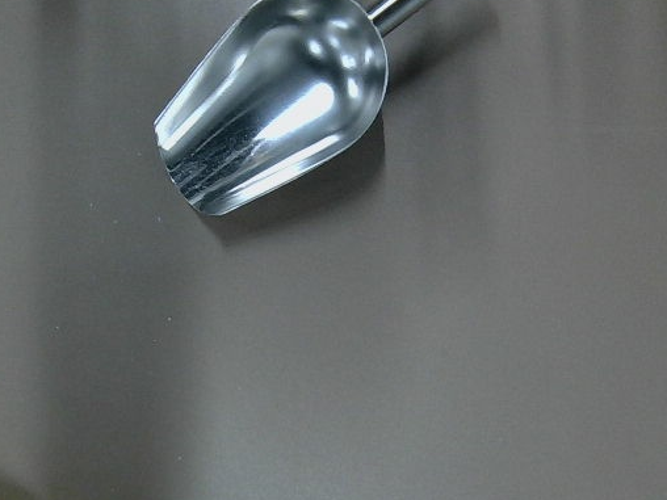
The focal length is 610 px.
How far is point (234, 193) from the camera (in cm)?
35.6
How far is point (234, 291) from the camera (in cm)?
37.7
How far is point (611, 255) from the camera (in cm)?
37.4
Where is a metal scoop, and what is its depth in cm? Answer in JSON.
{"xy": [286, 92], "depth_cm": 34.6}
